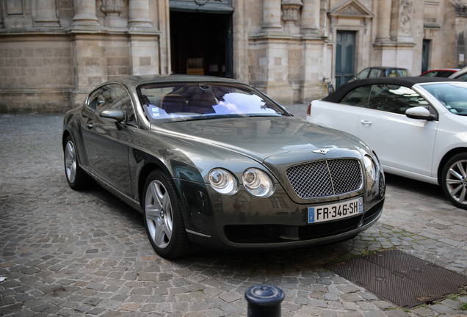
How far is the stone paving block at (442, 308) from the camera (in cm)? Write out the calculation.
Edge pixels: (428, 306), (453, 311)
True size ~ 16.9 cm
Apparent size = sqrt((453 - 428)**2 + (311 - 306)**2) = 25 px
Focal length ~ 460 px
Distance from the camera = focal length * true size / apparent size = 460 * 16.9 / 25 = 311.0 cm
